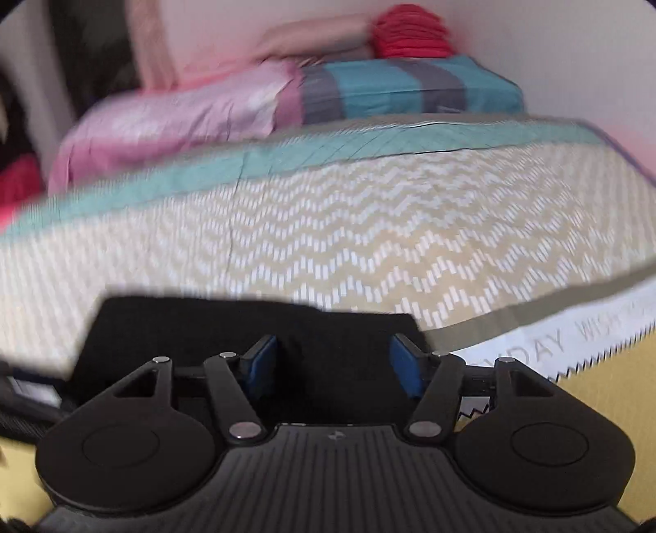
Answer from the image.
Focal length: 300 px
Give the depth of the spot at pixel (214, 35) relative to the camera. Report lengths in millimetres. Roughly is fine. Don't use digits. One thousand seventy millimetres.
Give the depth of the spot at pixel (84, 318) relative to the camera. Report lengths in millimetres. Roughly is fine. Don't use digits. Two hundred fifty-nine millimetres.
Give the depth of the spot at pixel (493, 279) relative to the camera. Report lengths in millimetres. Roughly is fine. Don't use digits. Two hundred forty-two millimetres.
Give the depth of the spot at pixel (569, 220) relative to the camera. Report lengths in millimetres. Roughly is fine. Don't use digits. Two hundred eighty millimetres.
